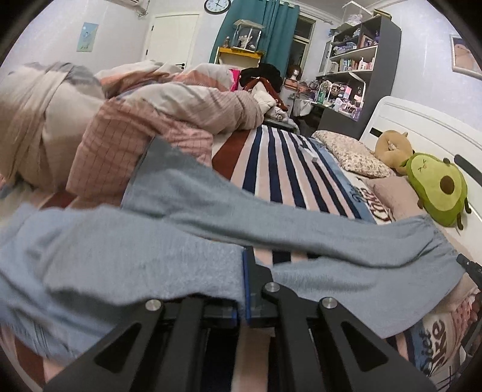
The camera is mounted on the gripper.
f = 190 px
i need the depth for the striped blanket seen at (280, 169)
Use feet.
Depth: 2.0ft.
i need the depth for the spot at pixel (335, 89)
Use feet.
Depth: 5.5ft.
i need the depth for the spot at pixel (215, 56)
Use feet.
Depth: 6.8ft.
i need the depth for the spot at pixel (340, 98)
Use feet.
Depth: 5.4ft.
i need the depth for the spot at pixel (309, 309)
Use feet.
Depth: 0.2ft.
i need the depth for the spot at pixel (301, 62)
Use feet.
Depth: 7.1ft.
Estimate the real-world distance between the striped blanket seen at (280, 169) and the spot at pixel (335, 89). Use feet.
It's about 6.3ft.
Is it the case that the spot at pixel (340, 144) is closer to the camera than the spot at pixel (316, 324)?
No.
